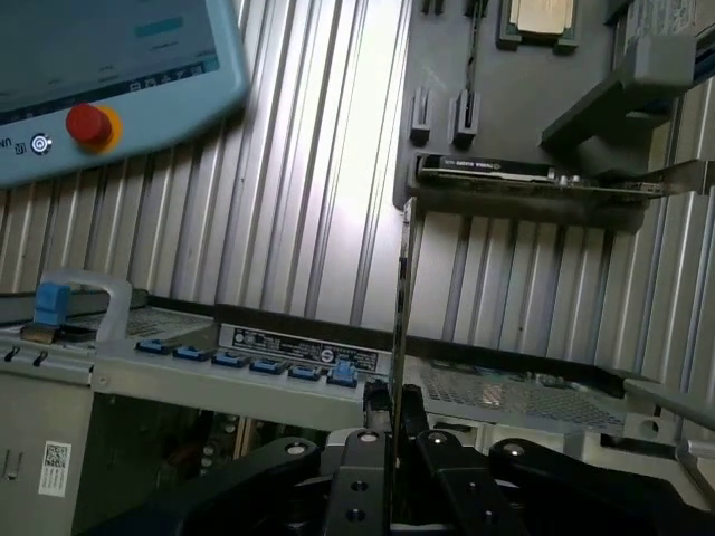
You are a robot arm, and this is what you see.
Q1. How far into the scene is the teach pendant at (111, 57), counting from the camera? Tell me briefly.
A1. I'd say 35 cm.

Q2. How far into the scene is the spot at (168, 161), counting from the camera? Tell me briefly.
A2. I'd say 38 cm.

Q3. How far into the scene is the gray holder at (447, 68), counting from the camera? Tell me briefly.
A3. I'd say 36 cm.

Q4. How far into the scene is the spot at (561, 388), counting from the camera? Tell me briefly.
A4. I'd say 32 cm.

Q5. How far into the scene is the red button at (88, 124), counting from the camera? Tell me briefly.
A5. I'd say 33 cm.

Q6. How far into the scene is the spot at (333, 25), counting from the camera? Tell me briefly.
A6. I'd say 38 cm.

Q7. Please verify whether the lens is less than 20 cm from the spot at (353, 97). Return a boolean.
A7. False

